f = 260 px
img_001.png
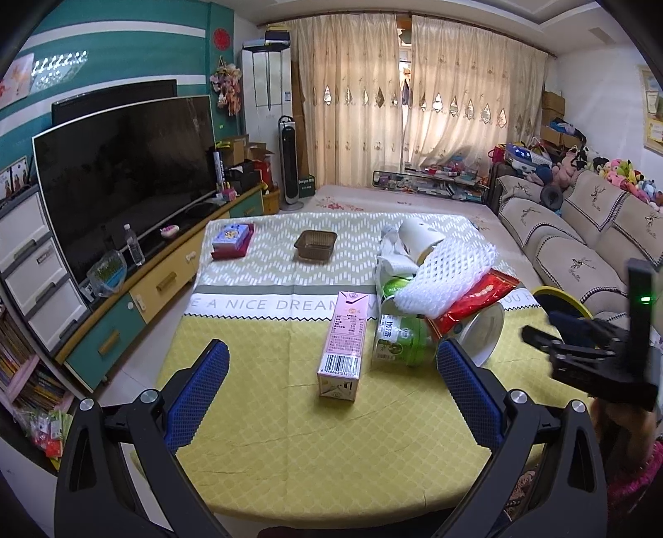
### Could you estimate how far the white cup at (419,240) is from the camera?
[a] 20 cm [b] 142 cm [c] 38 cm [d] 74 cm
c

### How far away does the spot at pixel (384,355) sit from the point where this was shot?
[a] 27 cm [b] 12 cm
a

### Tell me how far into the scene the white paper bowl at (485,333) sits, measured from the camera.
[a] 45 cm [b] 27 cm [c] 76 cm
b

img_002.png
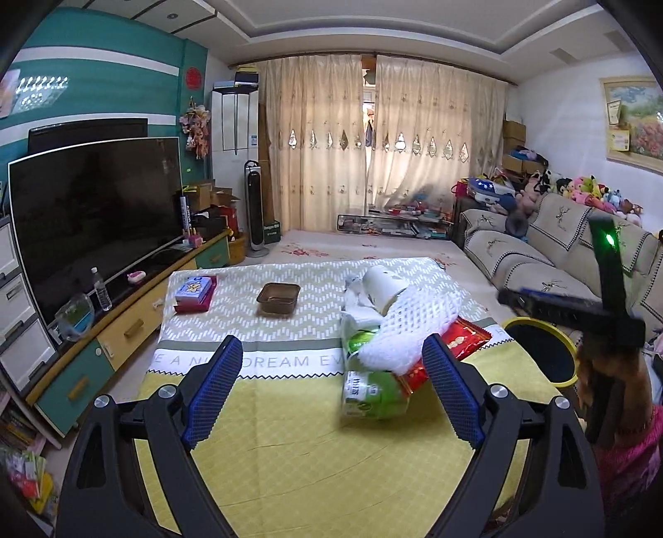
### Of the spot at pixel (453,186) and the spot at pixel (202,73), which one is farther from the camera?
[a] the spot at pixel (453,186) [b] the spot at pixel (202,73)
a

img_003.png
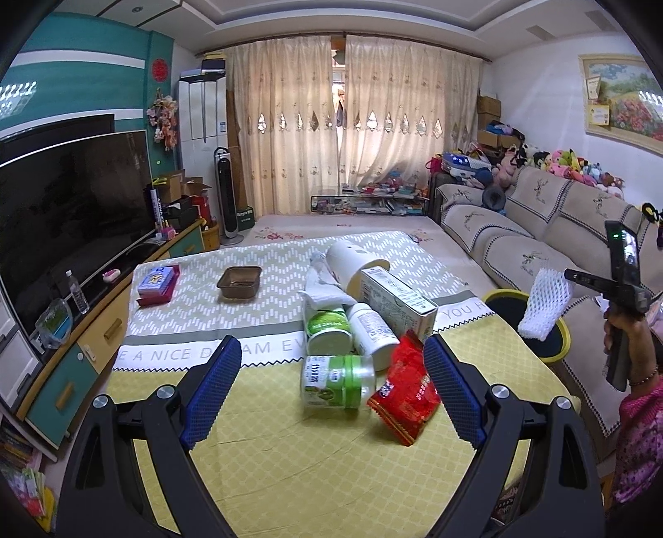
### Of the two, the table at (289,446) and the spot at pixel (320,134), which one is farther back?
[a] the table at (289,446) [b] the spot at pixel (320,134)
b

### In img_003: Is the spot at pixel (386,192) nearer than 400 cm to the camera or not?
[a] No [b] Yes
b

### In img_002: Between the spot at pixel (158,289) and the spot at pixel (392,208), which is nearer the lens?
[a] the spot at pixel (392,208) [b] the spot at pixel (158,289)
b

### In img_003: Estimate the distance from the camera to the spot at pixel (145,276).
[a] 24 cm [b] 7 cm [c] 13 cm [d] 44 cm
d

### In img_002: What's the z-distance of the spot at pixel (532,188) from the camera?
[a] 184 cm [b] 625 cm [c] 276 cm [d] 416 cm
a

